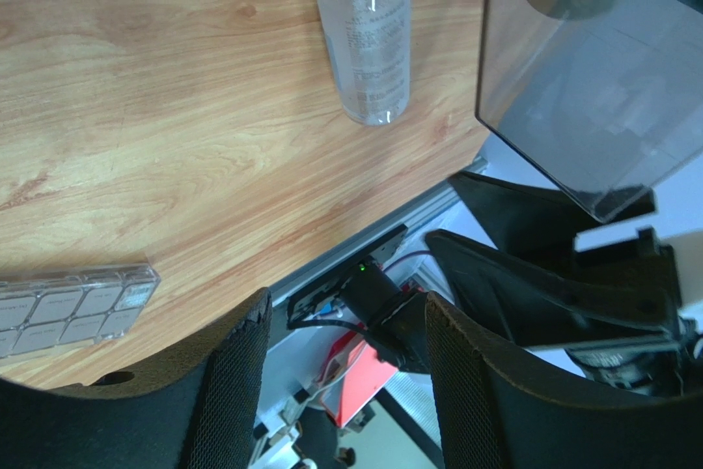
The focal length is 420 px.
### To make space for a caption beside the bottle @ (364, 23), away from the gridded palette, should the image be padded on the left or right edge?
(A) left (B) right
B

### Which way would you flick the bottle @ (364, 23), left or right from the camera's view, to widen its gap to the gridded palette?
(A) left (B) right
B

